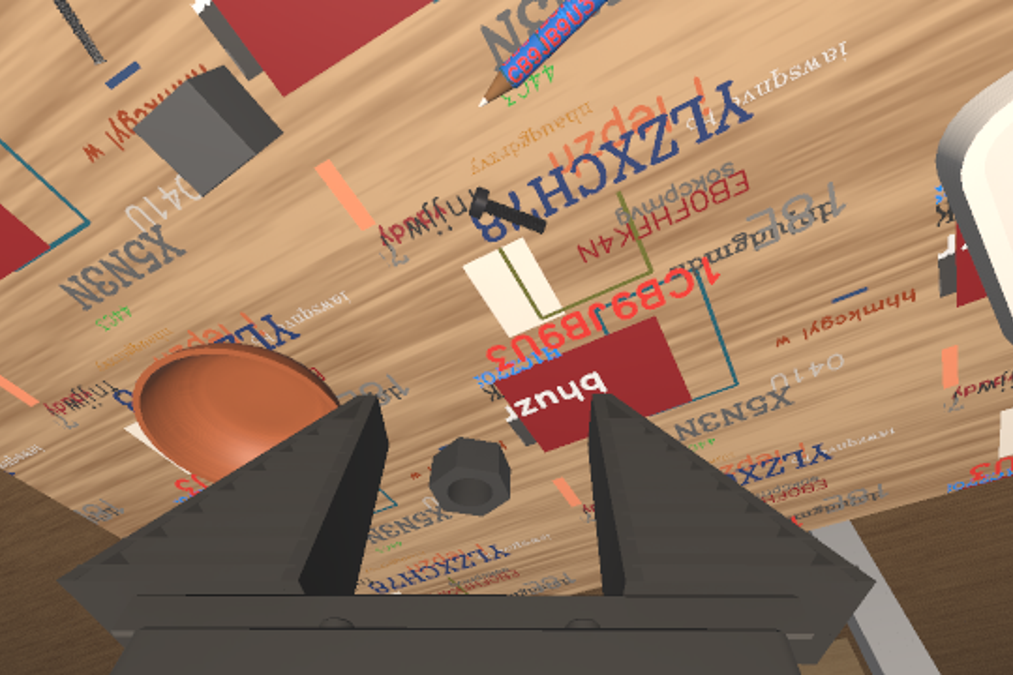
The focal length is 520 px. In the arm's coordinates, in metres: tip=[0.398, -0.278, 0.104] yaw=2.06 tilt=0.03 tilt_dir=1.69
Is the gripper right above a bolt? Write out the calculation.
Bolt: at (503, 212)
Spot straight below the gripper: (497, 218)
Error right in the image: about 0.003 m
Error up in the image: about 0.005 m
Image right, in the arm's axes = (cos(yaw), sin(yaw)) = (cos(2.06), sin(2.06)) = (-0.470, 0.883)
Image up, in the arm's axes = (-sin(yaw), cos(yaw)) = (-0.883, -0.470)
Move = error right * image right + error up * image up = 0.003 * (-0.470, 0.883) + 0.005 * (-0.883, -0.470) = (-0.006, 0.000) m
New position = tip + move = (0.398, -0.278) + (-0.006, 0.000) = (0.392, -0.278) m
Distance to move = sqrt((-0.006)^2 + 0.000^2) = 0.006 m
Lined up (within 0.02 m)? 0.006 < 0.02, so yes
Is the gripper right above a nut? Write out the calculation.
Nut: at (469, 464)
Spot straight below the gripper: (497, 218)
Error right in the image: about -0.020 m
Error up in the image: about -0.127 m
Image right, in the arm's axes = (cos(yaw), sin(yaw)) = (cos(2.06), sin(2.06)) = (-0.470, 0.883)
Image up, in the arm's axes = (-sin(yaw), cos(yaw)) = (-0.883, -0.470)
Move = error right * image right + error up * image up = -0.020 * (-0.470, 0.883) + (-0.127) * (-0.883, -0.470) = (0.122, 0.042) m
New position = tip + move = (0.398, -0.278) + (0.122, 0.042) = (0.520, -0.236) m
Distance to move = sqrt(0.122^2 + 0.042^2) = 0.129 m
Lined up (within 0.02 m)? 0.129 >= 0.02, so no
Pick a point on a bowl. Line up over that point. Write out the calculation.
Bowl: at (226, 405)
Spot straight below the gripper: (497, 218)
Error right in the image: about -0.140 m
Error up in the image: about -0.094 m
Image right, in the arm's axes = (cos(yaw), sin(yaw)) = (cos(2.06), sin(2.06)) = (-0.470, 0.883)
Image up, in the arm's axes = (-sin(yaw), cos(yaw)) = (-0.883, -0.470)
Move = error right * image right + error up * image up = -0.140 * (-0.470, 0.883) + (-0.094) * (-0.883, -0.470) = (0.149, -0.079) m
New position = tip + move = (0.398, -0.278) + (0.149, -0.079) = (0.547, -0.357) m
Distance to move = sqrt(0.149^2 + (-0.079)^2) = 0.169 m
Lined up before the move (within 0.02 m)? 0.169 >= 0.02, so no
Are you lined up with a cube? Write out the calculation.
Cube: at (209, 128)
Spot straight below the gripper: (497, 218)
Error right in the image: about -0.086 m
Error up in the image: about 0.042 m
Image right, in the arm's axes = (cos(yaw), sin(yaw)) = (cos(2.06), sin(2.06)) = (-0.470, 0.883)
Image up, in the arm's axes = (-sin(yaw), cos(yaw)) = (-0.883, -0.470)
Move = error right * image right + error up * image up = -0.086 * (-0.470, 0.883) + 0.042 * (-0.883, -0.470) = (0.003, -0.096) m
New position = tip + move = (0.398, -0.278) + (0.003, -0.096) = (0.401, -0.374) m
Distance to move = sqrt(0.003^2 + (-0.096)^2) = 0.096 m
Lined up (within 0.02 m)? 0.096 >= 0.02, so no
